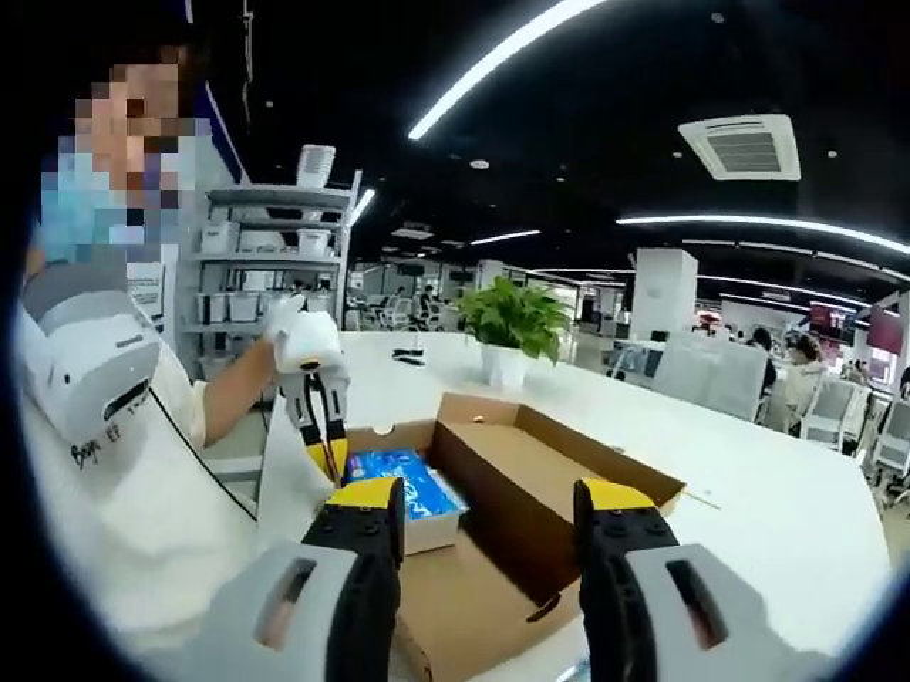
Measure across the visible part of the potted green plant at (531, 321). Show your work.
Real size ≈ 26.1 cm
Edge pixels: (481, 343), (563, 309)
Size in pixels = √((563 - 481)² + (343 - 309)²) = 89 px
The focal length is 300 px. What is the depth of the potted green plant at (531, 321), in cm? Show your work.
Distance = focal length · real size / size in pixels = 300 · 26.1 / 89 = 88.0 cm
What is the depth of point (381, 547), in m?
0.065
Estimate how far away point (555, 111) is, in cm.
191.4
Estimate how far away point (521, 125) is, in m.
2.228
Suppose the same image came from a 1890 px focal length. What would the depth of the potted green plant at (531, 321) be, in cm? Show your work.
Distance = focal length · real size / size in pixels = 1890 · 26.1 / 89 = 554.3 cm
